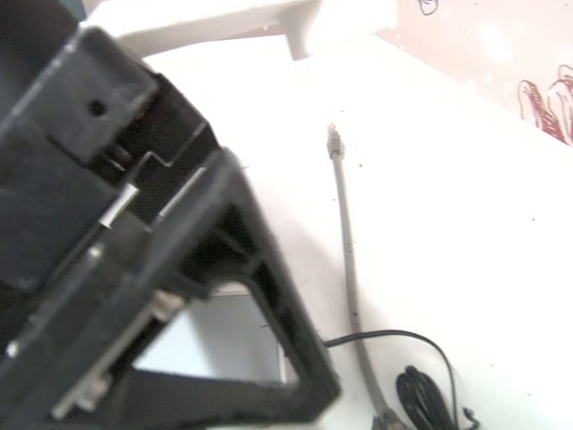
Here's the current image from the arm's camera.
Not the pixel distance, the real one: how far is the surface at 343,252 from the surface at 192,37 in inches? About 7.0 in
Not the pixel distance, the real one: how far is the surface at 354,28 from the surface at 356,241 in inches? About 6.6 in
Not the pixel distance, the real one: how far is the surface at 340,222 from the surface at 275,112 in inches? About 6.6 in
